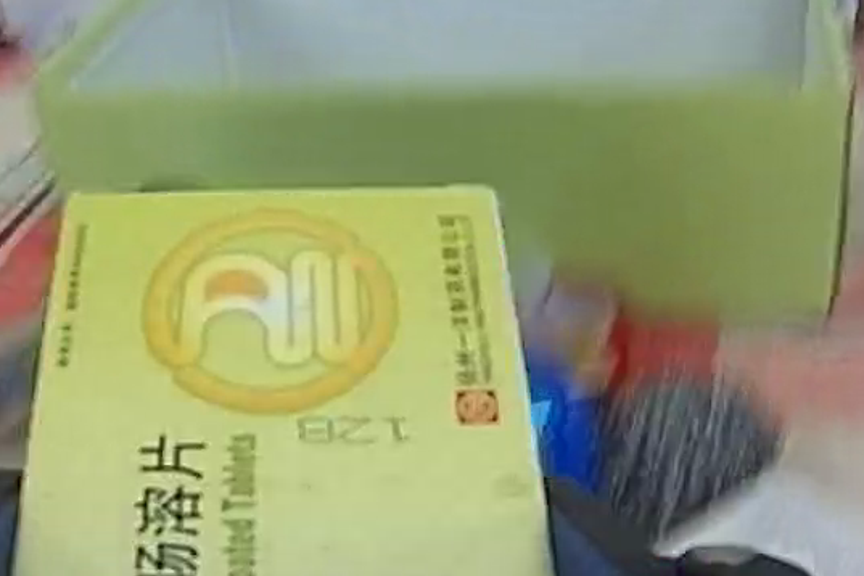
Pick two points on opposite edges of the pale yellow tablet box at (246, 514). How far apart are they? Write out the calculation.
Physical span ≈ 5.6 cm
Edges: (22, 522), (544, 504)
Apparent span = √((544 - 22)² + (522 - 504)²) = 522 px
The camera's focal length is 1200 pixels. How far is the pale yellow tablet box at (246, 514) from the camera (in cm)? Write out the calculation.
Depth = focal length · physical span / apparent span = 1200 · 5.6 / 522 = 12.9 cm
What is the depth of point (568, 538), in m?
0.117
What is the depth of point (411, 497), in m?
0.124
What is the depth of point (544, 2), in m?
0.497
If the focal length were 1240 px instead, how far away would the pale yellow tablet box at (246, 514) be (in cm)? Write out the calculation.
Depth = focal length · physical span / apparent span = 1240 · 5.6 / 522 = 13.3 cm
